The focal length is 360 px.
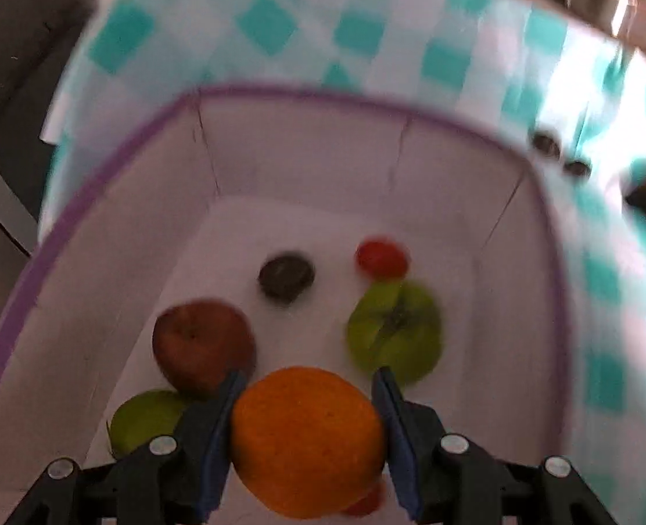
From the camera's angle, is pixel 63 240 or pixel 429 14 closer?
pixel 63 240

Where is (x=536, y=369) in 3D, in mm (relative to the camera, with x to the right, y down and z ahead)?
(103, 49, 145)

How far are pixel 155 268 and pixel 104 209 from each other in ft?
0.249

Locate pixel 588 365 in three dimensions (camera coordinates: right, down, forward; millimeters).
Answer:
(233, 84, 241)

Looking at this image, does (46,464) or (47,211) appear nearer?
(46,464)

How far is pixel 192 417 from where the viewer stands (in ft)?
0.281

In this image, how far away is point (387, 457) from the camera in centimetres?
8.5

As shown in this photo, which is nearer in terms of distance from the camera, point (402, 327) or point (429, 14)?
point (402, 327)

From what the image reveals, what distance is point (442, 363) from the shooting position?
0.241 meters

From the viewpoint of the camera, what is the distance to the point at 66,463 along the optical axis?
57mm

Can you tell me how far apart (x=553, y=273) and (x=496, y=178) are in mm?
91

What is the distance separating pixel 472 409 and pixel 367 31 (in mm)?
425

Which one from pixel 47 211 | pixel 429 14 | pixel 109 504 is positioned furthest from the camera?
pixel 429 14

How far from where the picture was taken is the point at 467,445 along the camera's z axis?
2.80 inches

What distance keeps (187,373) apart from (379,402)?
0.128m

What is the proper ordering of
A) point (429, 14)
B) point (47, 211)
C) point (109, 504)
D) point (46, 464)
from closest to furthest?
1. point (109, 504)
2. point (46, 464)
3. point (47, 211)
4. point (429, 14)

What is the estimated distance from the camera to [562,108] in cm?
37.1

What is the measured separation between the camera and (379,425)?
88mm

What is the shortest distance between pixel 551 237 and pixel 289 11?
32.4 centimetres

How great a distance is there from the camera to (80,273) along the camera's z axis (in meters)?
0.183

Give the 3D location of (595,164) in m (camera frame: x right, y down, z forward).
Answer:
(0.380, -0.146, 0.381)

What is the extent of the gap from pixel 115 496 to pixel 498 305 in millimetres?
232

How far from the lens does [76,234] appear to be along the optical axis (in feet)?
0.577
